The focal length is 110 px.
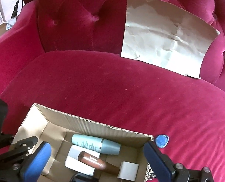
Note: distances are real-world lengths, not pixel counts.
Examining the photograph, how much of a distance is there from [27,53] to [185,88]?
62.4 centimetres

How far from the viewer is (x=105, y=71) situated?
1.065 ft

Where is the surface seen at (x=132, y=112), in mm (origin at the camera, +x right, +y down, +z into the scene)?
(44, 46, 238)

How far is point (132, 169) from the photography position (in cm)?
14.1

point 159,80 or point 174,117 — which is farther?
point 159,80

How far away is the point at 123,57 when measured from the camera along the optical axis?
378 mm

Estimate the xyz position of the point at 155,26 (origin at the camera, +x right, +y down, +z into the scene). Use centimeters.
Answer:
(14.2, -21.1, 30.3)

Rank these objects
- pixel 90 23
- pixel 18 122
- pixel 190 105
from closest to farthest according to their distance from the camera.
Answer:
pixel 18 122
pixel 190 105
pixel 90 23

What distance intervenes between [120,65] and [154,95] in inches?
5.57

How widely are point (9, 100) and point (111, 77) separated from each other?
334 mm

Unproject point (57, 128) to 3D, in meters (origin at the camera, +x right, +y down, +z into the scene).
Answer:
(-0.113, 0.075, 0.204)

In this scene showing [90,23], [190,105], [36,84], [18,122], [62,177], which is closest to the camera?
[62,177]

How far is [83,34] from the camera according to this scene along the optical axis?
1.292ft

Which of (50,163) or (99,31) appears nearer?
(50,163)

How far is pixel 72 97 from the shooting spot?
26.2 centimetres

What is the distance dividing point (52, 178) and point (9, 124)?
19.4cm

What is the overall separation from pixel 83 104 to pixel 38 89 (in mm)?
155

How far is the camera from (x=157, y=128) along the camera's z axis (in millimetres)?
215

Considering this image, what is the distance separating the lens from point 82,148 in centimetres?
16.2

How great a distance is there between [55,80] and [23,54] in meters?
0.26

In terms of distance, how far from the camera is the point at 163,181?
0.191 ft

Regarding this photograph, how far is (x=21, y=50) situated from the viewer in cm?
34.8

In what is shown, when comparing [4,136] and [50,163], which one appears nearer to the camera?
[4,136]
